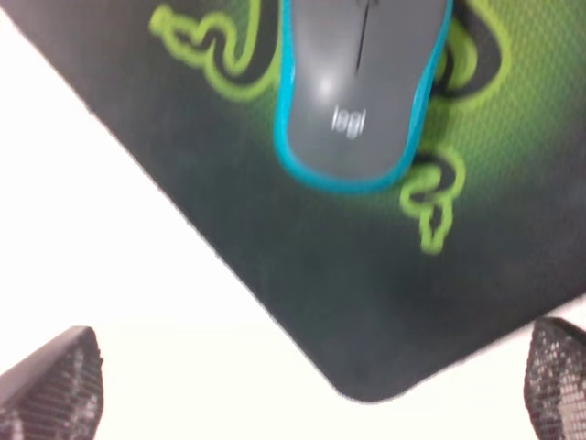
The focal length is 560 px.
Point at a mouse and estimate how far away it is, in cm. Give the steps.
Location: (362, 87)
Edge pixels: (279, 88), (428, 99)
Apparent size = sqrt((428 - 279)**2 + (99 - 88)**2) = 149 px
Physical size ~ 5.3 cm
Depth = focal length * physical size / apparent size = 560 * 5.3 / 149 = 19.9 cm
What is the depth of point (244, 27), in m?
0.220
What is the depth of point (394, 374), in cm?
26.2
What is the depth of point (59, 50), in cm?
22.9
